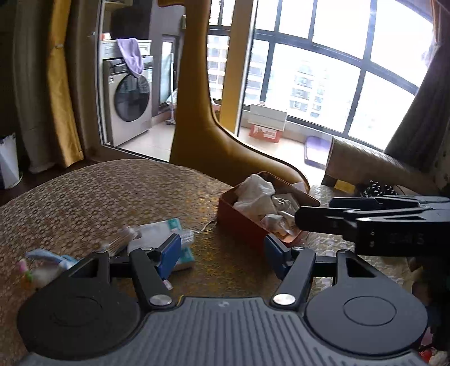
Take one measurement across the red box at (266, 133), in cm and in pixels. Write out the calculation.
True span: about 34.3 cm
Edges: (250, 130), (280, 137)
Span in the image = sqrt((280 - 250)^2 + (137 - 130)^2) = 31 px
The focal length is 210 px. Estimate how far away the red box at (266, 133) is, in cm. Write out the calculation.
Depth = focal length * true span / span in the image = 210 * 34.3 / 31 = 232.4 cm
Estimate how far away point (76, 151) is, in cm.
135.6
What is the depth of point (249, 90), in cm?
233.8
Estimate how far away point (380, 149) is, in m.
2.043
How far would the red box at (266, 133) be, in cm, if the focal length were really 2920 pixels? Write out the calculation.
Depth = focal length * true span / span in the image = 2920 * 34.3 / 31 = 3230.8 cm
